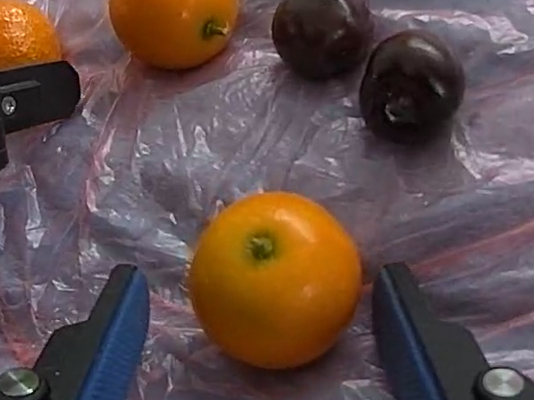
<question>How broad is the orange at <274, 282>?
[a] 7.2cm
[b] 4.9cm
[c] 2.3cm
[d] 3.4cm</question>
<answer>[d] 3.4cm</answer>
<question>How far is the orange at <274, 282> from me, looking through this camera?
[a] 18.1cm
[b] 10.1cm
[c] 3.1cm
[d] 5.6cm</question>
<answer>[b] 10.1cm</answer>
